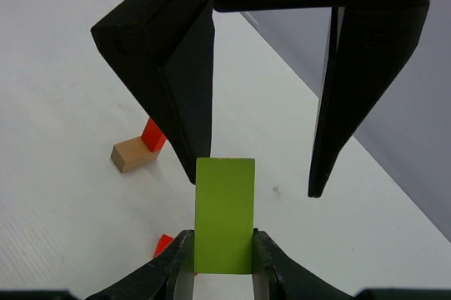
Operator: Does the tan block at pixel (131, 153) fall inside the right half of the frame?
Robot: no
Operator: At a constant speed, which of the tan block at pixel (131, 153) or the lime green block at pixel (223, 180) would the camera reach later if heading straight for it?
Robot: the tan block
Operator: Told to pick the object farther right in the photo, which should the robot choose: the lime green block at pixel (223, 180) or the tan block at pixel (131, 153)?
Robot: the lime green block
